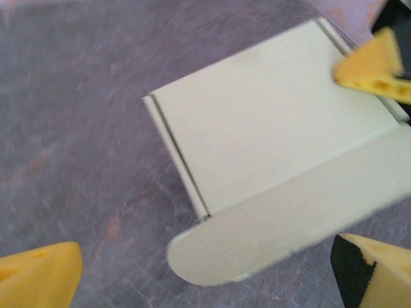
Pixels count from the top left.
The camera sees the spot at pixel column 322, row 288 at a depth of 0.254 m.
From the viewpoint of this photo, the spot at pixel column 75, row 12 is 0.367 m away.
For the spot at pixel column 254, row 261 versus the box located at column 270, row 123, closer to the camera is the spot at pixel column 254, row 261.
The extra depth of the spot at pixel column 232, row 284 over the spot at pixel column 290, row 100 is 0.057 m.
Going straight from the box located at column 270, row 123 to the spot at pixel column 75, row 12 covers 0.355 m.
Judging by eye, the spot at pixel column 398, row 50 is 0.154 m from the camera.
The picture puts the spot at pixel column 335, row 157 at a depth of 0.162 m.
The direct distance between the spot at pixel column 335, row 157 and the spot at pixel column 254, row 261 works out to 0.084 m.
